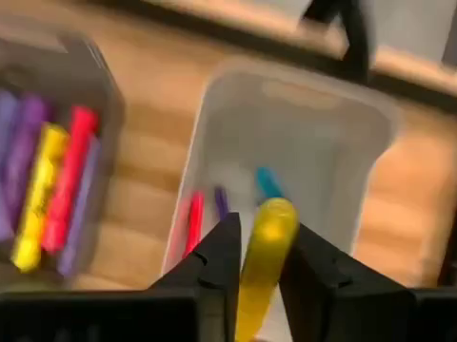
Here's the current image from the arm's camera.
Is 2 inches more than the distance from the fingertips to the yellow marker at [258, 258]?
A: Yes
B: No
A: Yes
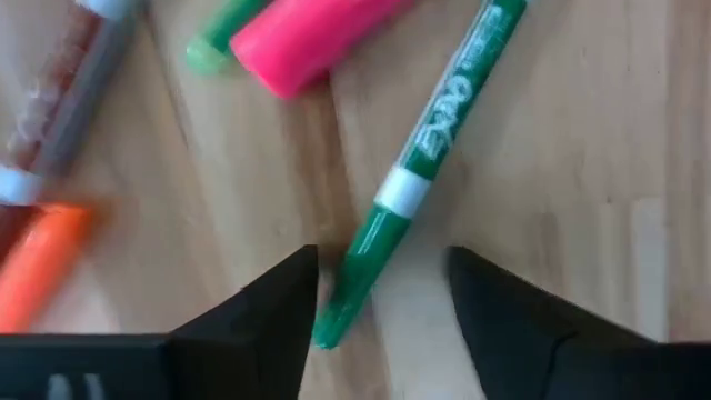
Is 2.8 inches more than the distance from the fingertips to the green marker at [417, 183]?
A: No
B: Yes
B: Yes
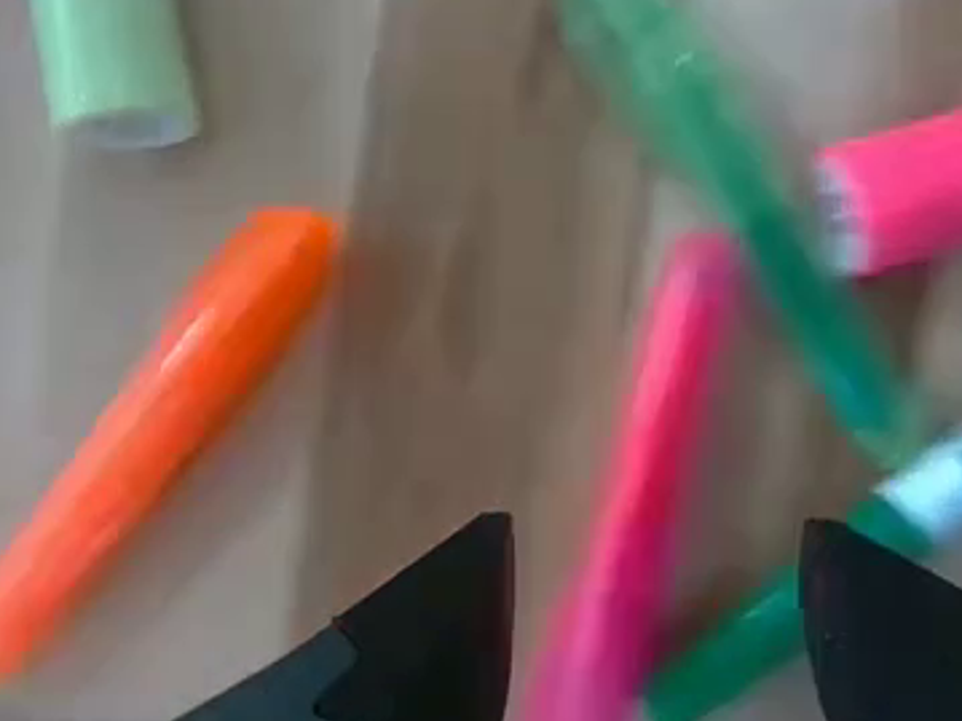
Is 6 inches more than the distance from the fingertips to the green marker at [730, 178]?
A: No
B: Yes
B: Yes
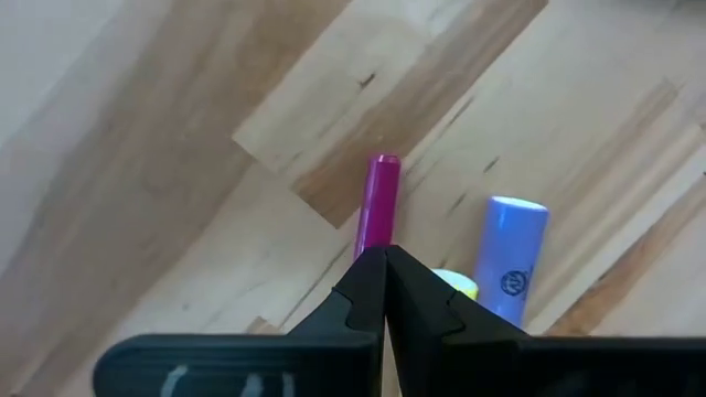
Is 0.3 inches more than the distance from the fingertips to the magenta marker at [377, 204]?
A: No
B: Yes
A: No
